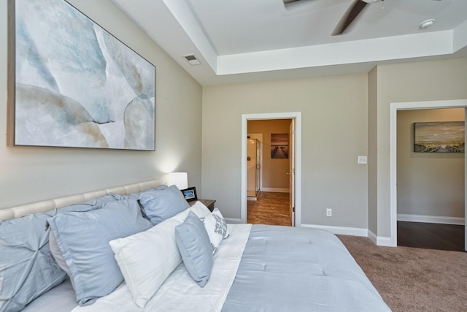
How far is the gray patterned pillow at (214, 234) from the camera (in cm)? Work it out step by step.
Edge pixels: (201, 218), (214, 254)
Physical size ≈ 29.6 cm
Size in the image = √((214 - 201)² + (254 - 218)²) = 38 px
Focal length ≈ 200 px
Depth = focal length × physical size / size in the image = 200 × 29.6 / 38 = 155.8 cm
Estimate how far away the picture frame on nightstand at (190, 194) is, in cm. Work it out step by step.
Edge pixels: (183, 195), (196, 192)
Physical size ≈ 18.4 cm
Size in the image = √((196 - 183)² + (195 - 192)²) = 13 px
Depth = focal length × physical size / size in the image = 200 × 18.4 / 13 = 283.1 cm
